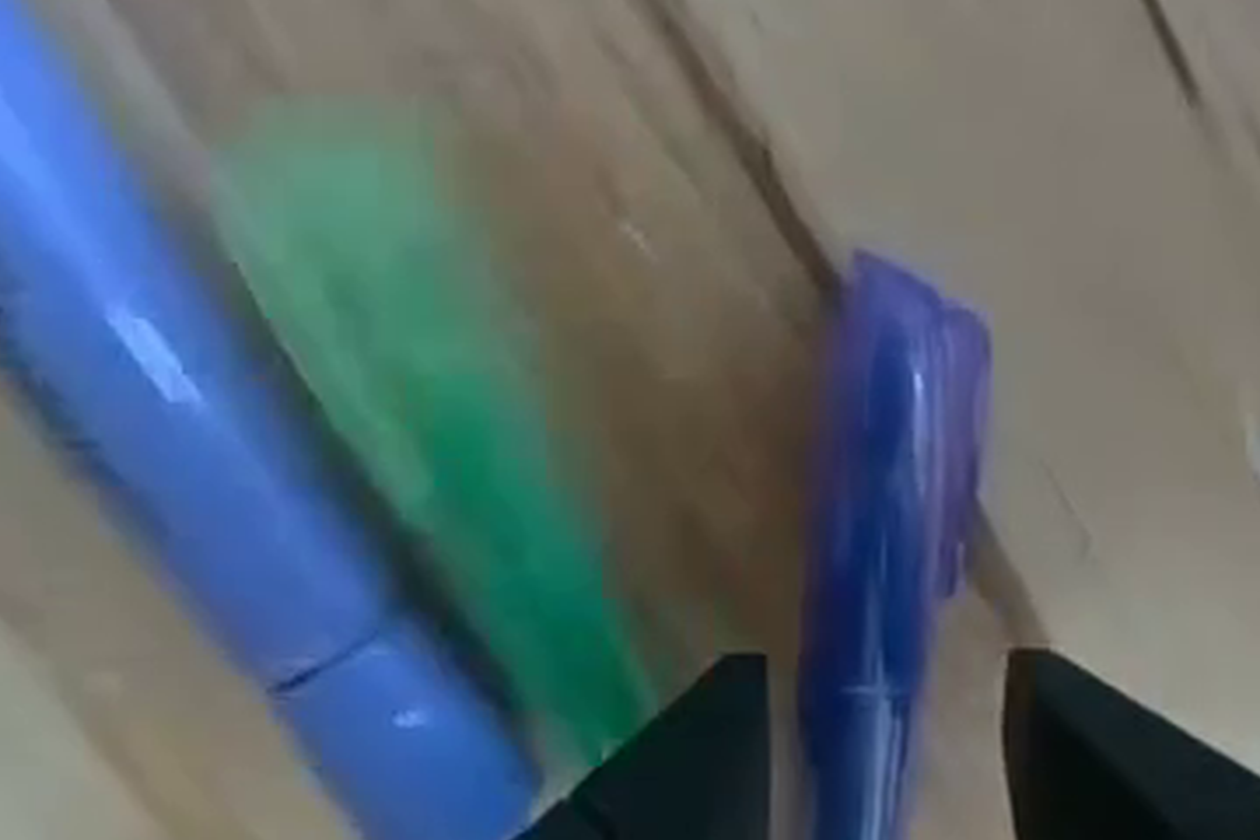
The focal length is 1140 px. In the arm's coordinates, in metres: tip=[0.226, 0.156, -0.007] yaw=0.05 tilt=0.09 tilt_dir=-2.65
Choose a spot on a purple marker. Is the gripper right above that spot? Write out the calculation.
Purple marker: pixel (876, 624)
Spot straight below the gripper: (902, 695)
Gap right in the picture ≈ -0.003 m
Gap up in the picture ≈ 0.009 m
Picture right, in the arm's axes = (cos(yaw), sin(yaw)) = (cos(0.05), sin(0.05)) = (0.999, 0.050)
Picture up, in the arm's axes = (-sin(yaw), cos(yaw)) = (-0.050, 0.999)
Move = gap right × picture right + gap up × picture up = -0.003 × (0.999, 0.050) + 0.009 × (-0.050, 0.999) = (-0.003, 0.009) m
Target = tip + move = (0.226, 0.156) + (-0.003, 0.009) = (0.223, 0.165) m
Length of the move = √((-0.003)² + 0.009²) = 0.009 m
Lined up (within 0.02 m)? 0.009 < 0.02, so yes
